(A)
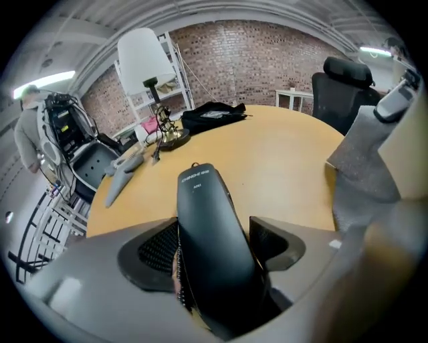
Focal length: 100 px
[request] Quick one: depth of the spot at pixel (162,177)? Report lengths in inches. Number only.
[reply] 8.6
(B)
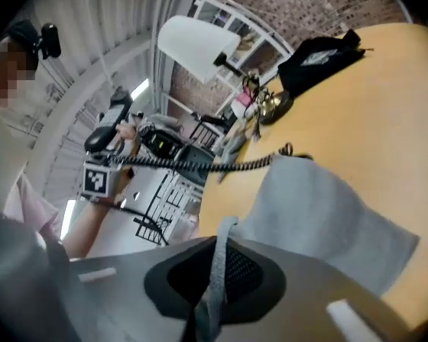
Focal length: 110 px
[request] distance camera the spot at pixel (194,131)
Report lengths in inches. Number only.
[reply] 149.1
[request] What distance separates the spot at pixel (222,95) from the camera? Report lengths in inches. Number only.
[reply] 103.3
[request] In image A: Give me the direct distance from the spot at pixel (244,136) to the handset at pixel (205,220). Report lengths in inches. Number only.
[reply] 10.4
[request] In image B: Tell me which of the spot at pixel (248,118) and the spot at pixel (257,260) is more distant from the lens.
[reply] spot at pixel (248,118)
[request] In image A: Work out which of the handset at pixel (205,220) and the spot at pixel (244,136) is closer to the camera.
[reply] handset at pixel (205,220)
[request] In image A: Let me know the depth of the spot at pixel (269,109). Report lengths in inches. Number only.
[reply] 18.3
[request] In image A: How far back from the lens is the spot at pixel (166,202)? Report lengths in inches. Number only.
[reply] 6.5
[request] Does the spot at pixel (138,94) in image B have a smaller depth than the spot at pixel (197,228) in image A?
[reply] No
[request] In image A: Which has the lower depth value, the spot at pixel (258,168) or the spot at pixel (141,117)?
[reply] spot at pixel (258,168)
